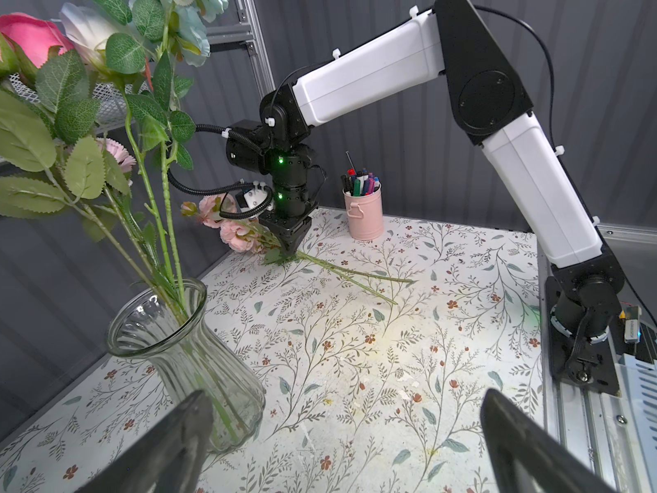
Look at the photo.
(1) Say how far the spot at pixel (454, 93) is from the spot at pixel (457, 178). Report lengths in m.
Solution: 0.466 metres.
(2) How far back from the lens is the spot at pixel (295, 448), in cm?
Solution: 36.5 centimetres.
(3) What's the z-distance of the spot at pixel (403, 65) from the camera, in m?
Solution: 0.290 metres.
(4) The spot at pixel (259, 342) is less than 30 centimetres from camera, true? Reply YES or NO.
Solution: NO.
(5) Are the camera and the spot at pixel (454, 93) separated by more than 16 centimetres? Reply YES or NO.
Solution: YES.
